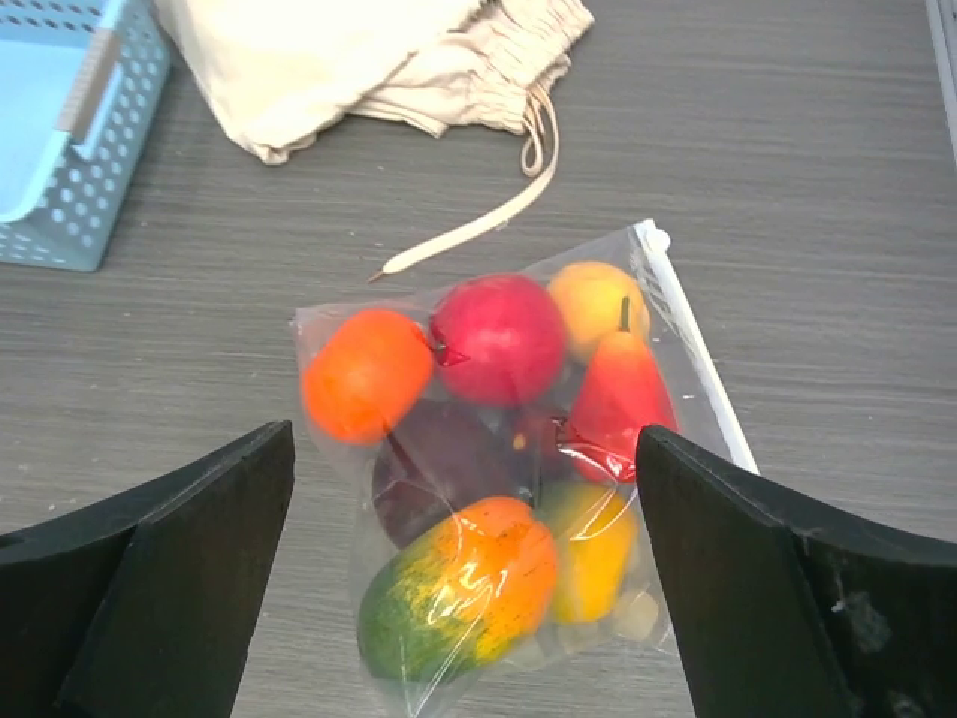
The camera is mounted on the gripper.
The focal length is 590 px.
From the camera's view, to sweep the yellow fruit at 589,290 away from the gripper, do you sweep to the left? Answer: no
Which way should the gripper move sideways to back away from the yellow fruit at 589,290, right or left, from the camera's view? Answer: left
